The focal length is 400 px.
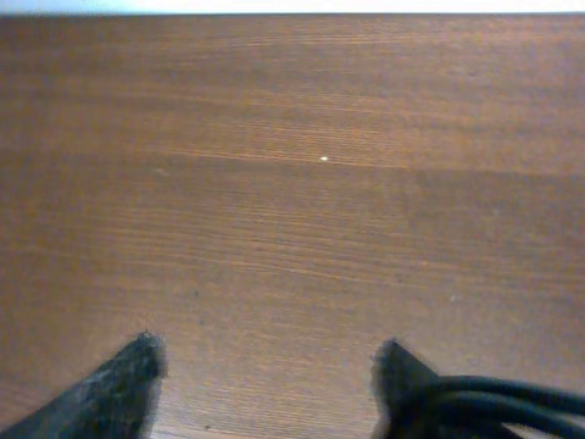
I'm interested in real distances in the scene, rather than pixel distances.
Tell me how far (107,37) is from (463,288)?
16.66 inches

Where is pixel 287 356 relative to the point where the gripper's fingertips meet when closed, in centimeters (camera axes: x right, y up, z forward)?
(0.0, -8.7, 25.2)

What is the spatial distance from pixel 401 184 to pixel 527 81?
0.472 ft

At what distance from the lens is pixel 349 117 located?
0.368 meters

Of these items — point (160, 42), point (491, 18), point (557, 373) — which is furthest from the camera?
point (160, 42)

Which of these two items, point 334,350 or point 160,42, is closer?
point 334,350

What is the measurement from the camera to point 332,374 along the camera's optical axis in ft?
1.122

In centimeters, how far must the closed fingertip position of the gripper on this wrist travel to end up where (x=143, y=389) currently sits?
3.0

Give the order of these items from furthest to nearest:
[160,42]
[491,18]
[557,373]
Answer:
[160,42], [491,18], [557,373]

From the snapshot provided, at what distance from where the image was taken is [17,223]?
38.6 centimetres

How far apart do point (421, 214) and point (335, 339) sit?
0.132 metres

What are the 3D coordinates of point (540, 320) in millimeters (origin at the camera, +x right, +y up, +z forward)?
(204, -83, 333)

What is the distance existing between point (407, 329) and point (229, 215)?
7.34 inches

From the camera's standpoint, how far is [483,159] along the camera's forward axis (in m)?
0.352

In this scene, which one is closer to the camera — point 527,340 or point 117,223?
point 527,340

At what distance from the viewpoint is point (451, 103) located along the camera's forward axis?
36.1 cm

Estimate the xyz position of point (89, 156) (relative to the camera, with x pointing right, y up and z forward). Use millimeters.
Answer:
(-204, 63, 387)

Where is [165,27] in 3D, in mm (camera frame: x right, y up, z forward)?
(-130, 196, 397)

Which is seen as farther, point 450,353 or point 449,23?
point 449,23

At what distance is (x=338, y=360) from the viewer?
34.3 centimetres

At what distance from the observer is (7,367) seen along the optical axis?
1.210 ft

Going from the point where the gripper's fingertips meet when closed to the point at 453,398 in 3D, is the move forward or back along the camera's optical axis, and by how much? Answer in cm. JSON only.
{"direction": "back", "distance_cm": 2.7}

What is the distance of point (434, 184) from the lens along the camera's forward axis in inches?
13.92

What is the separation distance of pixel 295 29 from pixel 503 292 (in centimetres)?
30.4

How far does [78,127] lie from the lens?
15.45 inches

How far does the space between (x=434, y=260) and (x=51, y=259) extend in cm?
36.1

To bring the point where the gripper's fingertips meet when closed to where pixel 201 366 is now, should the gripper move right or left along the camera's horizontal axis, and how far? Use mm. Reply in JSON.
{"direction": "left", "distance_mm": 77}
